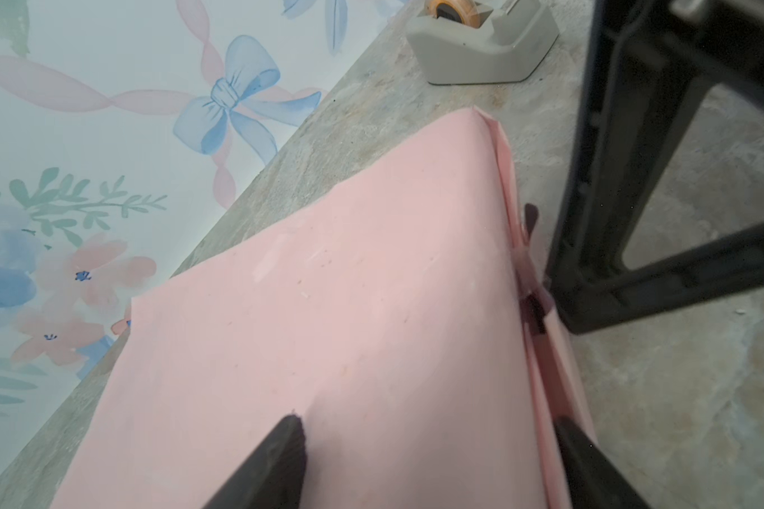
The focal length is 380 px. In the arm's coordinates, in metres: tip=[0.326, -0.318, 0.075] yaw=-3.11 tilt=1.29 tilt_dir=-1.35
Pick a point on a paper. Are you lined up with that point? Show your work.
Paper: pixel (337, 310)
Where the gripper would land if lowered straight down: (428, 437)
Error right in the image ≈ -0.026 m
Error up in the image ≈ 0.035 m
Image right, in the arm's axes = (cos(yaw), sin(yaw)) = (cos(-3.11), sin(-3.11)) = (-1.000, -0.032)
Image up, in the arm's axes = (-sin(yaw), cos(yaw)) = (0.032, -1.000)
Move = error right · image right + error up · image up = -0.026 · (-1.000, -0.032) + 0.035 · (0.032, -1.000) = (0.027, -0.034) m
Goal = tip + move = (0.326, -0.318) + (0.027, -0.034) = (0.353, -0.352) m
Distance to move = √(0.027² + (-0.034)²) = 0.043 m
Lined up (within 0.02 m)? 0.043 ≥ 0.02, so no
